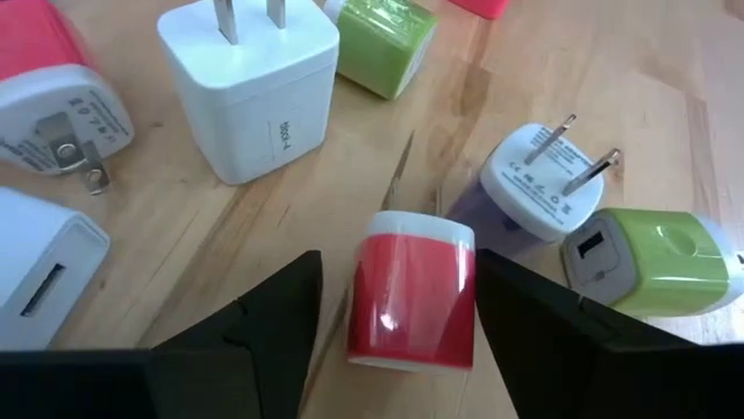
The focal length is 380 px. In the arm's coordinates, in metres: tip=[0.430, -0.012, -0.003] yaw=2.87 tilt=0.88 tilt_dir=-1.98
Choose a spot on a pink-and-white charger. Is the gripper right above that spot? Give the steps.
Pink-and-white charger: pixel (52, 103)
Spot straight below the gripper: (408, 271)
Offset right in the picture ≈ -0.092 m
Offset up in the picture ≈ 0.028 m
Picture right, in the arm's axes = (cos(yaw), sin(yaw)) = (cos(2.87), sin(2.87)) = (-0.963, 0.268)
Picture up, in the arm's axes = (-sin(yaw), cos(yaw)) = (-0.268, -0.963)
Move = offset right * picture right + offset up * picture up = -0.092 * (-0.963, 0.268) + 0.028 * (-0.268, -0.963) = (0.081, -0.052) m
Goal = tip + move = (0.430, -0.012) + (0.081, -0.052) = (0.511, -0.064) m
Distance to move = sqrt(0.081^2 + (-0.052)^2) = 0.096 m
Lined up (within 0.02 m)? 0.096 >= 0.02, so no
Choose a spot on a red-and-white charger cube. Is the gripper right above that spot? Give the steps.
Red-and-white charger cube: pixel (413, 289)
Spot straight below the gripper: (408, 271)
Offset right in the picture ≈ -0.003 m
Offset up in the picture ≈ -0.010 m
Picture right, in the arm's axes = (cos(yaw), sin(yaw)) = (cos(2.87), sin(2.87)) = (-0.963, 0.268)
Picture up, in the arm's axes = (-sin(yaw), cos(yaw)) = (-0.268, -0.963)
Move = offset right * picture right + offset up * picture up = -0.003 * (-0.963, 0.268) + (-0.010) * (-0.268, -0.963) = (0.006, 0.009) m
Goal = tip + move = (0.430, -0.012) + (0.006, 0.009) = (0.436, -0.003) m
Distance to move = sqrt(0.006^2 + 0.009^2) = 0.011 m
Lined up (within 0.02 m)? 0.011 < 0.02, so yes
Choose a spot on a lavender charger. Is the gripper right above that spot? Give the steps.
Lavender charger: pixel (541, 179)
Spot straight below the gripper: (408, 271)
Offset right in the picture ≈ 0.030 m
Offset up in the picture ≈ 0.019 m
Picture right, in the arm's axes = (cos(yaw), sin(yaw)) = (cos(2.87), sin(2.87)) = (-0.963, 0.268)
Picture up, in the arm's axes = (-sin(yaw), cos(yaw)) = (-0.268, -0.963)
Move = offset right * picture right + offset up * picture up = 0.030 * (-0.963, 0.268) + 0.019 * (-0.268, -0.963) = (-0.034, -0.010) m
Goal = tip + move = (0.430, -0.012) + (-0.034, -0.010) = (0.396, -0.022) m
Distance to move = sqrt((-0.034)^2 + (-0.010)^2) = 0.035 m
Lined up (within 0.02 m)? 0.035 >= 0.02, so no
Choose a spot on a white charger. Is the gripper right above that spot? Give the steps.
White charger: pixel (247, 84)
Spot straight below the gripper: (408, 271)
Offset right in the picture ≈ -0.046 m
Offset up in the picture ≈ 0.030 m
Picture right, in the arm's axes = (cos(yaw), sin(yaw)) = (cos(2.87), sin(2.87)) = (-0.963, 0.268)
Picture up, in the arm's axes = (-sin(yaw), cos(yaw)) = (-0.268, -0.963)
Move = offset right * picture right + offset up * picture up = -0.046 * (-0.963, 0.268) + 0.030 * (-0.268, -0.963) = (0.036, -0.041) m
Goal = tip + move = (0.430, -0.012) + (0.036, -0.041) = (0.466, -0.053) m
Distance to move = sqrt(0.036^2 + (-0.041)^2) = 0.055 m
Lined up (within 0.02 m)? 0.055 >= 0.02, so no
